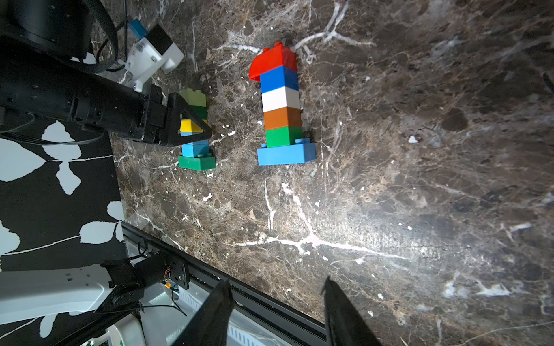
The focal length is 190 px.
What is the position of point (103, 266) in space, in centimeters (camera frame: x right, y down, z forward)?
(-35.3, 17.1, 39.9)

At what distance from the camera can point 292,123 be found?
0.712 feet

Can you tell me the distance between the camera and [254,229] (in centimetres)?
31.2

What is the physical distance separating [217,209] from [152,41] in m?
0.250

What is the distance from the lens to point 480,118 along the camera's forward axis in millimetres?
150

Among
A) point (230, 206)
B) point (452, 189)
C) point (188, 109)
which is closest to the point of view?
point (452, 189)

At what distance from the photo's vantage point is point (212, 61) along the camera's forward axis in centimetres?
30.2

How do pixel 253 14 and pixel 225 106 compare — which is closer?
pixel 253 14

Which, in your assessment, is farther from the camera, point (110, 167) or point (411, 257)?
point (110, 167)

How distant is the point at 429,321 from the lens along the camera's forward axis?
0.192 m

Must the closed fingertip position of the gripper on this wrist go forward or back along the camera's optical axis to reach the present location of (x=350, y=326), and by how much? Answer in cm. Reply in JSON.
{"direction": "back", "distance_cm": 3.1}

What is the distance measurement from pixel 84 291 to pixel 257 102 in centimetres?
42.3

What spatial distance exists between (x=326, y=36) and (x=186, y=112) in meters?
0.198

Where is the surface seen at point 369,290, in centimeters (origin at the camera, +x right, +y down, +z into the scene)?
(10.9, 12.0, 22.1)

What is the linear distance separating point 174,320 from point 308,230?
53.9cm

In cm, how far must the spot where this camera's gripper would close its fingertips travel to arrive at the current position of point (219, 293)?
2.8

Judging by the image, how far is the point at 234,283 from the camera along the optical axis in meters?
0.365

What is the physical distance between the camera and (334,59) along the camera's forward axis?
0.203 m

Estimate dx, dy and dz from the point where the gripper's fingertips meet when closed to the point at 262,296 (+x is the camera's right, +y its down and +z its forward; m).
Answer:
(-0.021, 0.136, 0.232)

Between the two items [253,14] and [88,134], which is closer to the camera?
[253,14]

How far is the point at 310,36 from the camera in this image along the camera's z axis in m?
0.212

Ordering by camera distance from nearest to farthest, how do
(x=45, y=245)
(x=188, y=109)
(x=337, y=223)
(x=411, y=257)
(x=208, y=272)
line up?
(x=411, y=257), (x=337, y=223), (x=188, y=109), (x=208, y=272), (x=45, y=245)

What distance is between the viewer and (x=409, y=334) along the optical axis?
20.5 centimetres

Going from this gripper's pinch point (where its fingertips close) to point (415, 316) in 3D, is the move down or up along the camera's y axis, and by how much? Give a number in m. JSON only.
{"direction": "down", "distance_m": 0.082}

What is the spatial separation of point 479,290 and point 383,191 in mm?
107

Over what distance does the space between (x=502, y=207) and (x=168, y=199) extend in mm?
529

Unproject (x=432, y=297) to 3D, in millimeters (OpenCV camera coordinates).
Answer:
(153, 109, 188)
